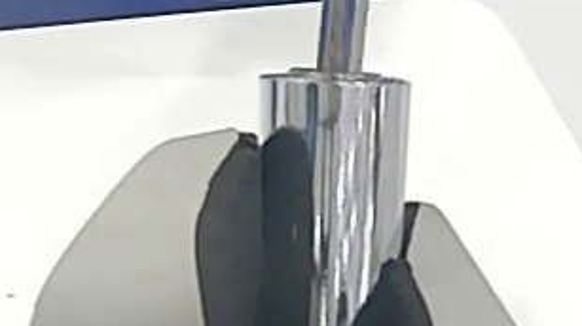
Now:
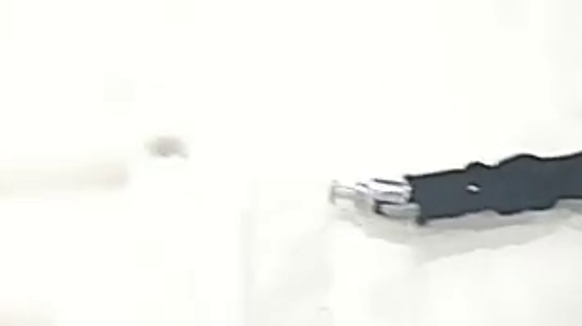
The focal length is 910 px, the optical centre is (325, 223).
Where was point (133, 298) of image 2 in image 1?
out of view
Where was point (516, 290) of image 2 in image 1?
out of view
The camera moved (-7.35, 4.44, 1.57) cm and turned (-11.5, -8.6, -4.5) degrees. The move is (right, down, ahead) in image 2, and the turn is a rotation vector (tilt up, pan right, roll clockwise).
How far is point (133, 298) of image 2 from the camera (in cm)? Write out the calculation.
Same point in image 1: out of view, so can't triangulate
Depth ≈ 35.8 cm
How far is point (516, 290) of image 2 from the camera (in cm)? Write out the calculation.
Same point in image 1: out of view, so can't triangulate
Depth ≈ 38.2 cm
